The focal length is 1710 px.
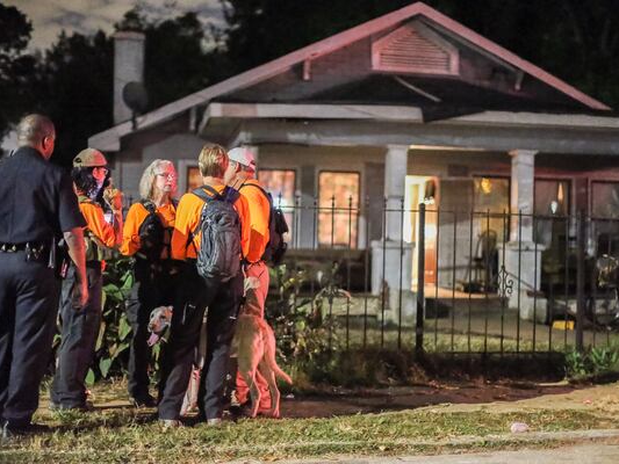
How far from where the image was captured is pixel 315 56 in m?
29.9

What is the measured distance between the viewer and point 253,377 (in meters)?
12.0

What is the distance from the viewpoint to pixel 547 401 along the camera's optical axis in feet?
48.2

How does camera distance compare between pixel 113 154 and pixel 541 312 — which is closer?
pixel 541 312

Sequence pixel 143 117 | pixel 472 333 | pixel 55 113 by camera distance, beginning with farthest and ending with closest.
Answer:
pixel 55 113 > pixel 143 117 > pixel 472 333

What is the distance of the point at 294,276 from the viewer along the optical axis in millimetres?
16047

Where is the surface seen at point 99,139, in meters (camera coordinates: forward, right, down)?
(29.41, -3.62, -1.59)

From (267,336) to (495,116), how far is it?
14685 millimetres

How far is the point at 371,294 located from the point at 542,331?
428cm

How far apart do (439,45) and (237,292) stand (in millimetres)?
20254

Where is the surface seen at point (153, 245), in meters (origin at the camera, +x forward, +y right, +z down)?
(12.09, -1.10, 0.09)

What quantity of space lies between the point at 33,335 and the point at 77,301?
0.82 m

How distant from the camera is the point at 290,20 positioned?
61.7m

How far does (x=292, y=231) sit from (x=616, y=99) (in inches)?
604

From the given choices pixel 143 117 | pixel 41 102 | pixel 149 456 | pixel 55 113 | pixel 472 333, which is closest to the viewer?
pixel 149 456

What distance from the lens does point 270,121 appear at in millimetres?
26437

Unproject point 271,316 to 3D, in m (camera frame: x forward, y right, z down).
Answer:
(15.77, -0.35, 0.78)

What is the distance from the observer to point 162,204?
12.4m

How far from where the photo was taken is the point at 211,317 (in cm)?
1160

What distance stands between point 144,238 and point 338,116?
45.2ft

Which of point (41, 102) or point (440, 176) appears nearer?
point (440, 176)

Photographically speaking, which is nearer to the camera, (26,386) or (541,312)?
(26,386)

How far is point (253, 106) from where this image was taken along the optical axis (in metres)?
25.4
